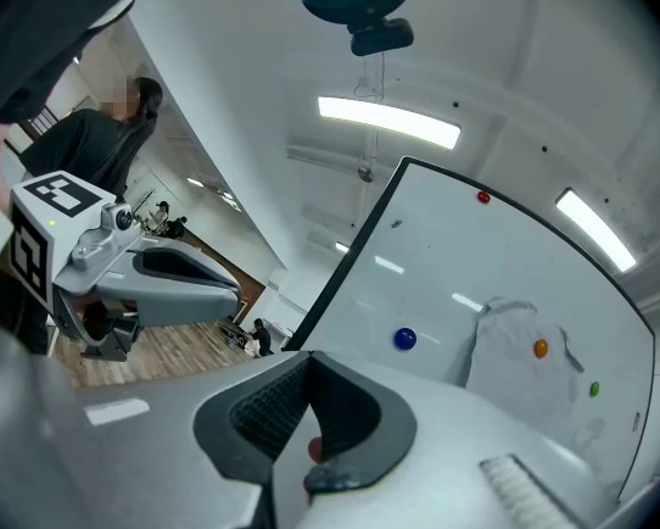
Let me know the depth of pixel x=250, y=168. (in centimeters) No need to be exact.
256

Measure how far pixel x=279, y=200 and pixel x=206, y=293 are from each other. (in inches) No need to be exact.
147

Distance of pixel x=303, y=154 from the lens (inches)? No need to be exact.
114

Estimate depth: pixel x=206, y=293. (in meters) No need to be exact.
0.12

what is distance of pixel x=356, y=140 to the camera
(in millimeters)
2347

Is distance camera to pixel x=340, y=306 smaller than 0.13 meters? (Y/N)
N.

